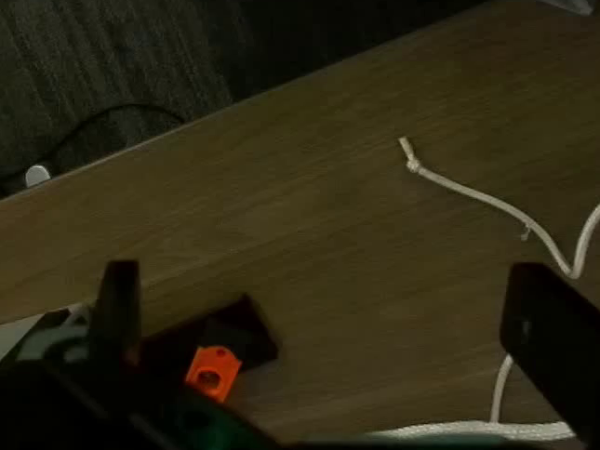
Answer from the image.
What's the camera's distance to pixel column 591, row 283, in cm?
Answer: 58.7 cm
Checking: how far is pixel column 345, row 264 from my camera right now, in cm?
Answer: 60.2 cm
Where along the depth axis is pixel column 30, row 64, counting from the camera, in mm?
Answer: 1438 mm
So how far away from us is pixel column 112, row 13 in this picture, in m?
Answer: 1.389 m
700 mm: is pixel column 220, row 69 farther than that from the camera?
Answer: Yep
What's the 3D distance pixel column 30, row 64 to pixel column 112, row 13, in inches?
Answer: 9.0 in
